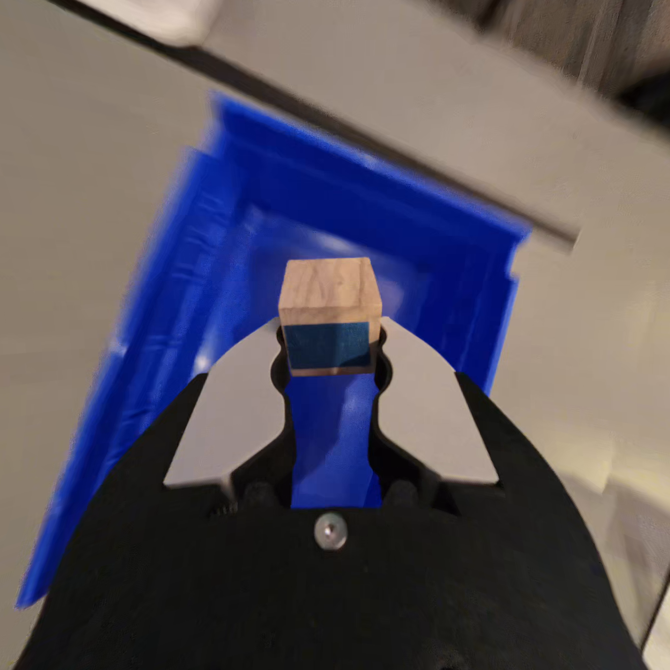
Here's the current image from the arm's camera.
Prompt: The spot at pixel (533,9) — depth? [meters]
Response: 1.160 m

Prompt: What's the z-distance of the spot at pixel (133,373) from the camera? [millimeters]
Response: 160 mm

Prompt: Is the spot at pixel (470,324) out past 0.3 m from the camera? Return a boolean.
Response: False

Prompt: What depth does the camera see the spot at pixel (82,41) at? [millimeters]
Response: 236 mm

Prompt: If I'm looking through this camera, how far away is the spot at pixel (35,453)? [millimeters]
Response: 224 mm

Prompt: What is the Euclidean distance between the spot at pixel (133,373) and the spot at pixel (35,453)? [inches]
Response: 6.2 in

